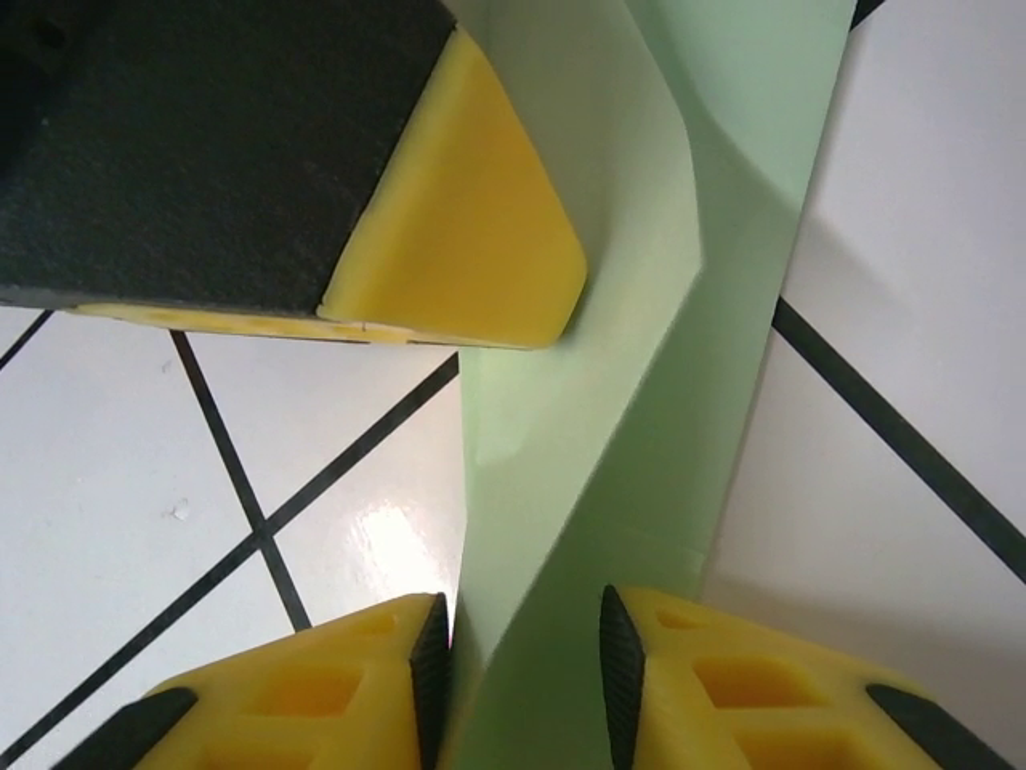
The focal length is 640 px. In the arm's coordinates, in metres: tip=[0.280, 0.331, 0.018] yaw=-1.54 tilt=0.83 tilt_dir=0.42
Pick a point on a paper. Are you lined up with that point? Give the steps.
Paper: at (603, 437)
Spot straight below the gripper: (536, 623)
Gap right in the picture ~ 0.012 m
Gap up in the picture ~ 0.029 m
Picture right, in the arm's axes = (cos(yaw), sin(yaw)) = (cos(-1.54), sin(-1.54)) = (0.031, -1.000)
Picture up, in the arm's axes = (-sin(yaw), cos(yaw)) = (1.000, 0.031)
Move = gap right * picture right + gap up * picture up = 0.012 * (0.031, -1.000) + 0.029 * (1.000, 0.031) = (0.029, -0.011) m
Target = tip + move = (0.280, 0.331) + (0.029, -0.011) = (0.309, 0.320) m
Length of the move = sqrt(0.029**2 + (-0.011)**2) = 0.031 m
Lined up (within 0.02 m)? 0.031 >= 0.02, so no
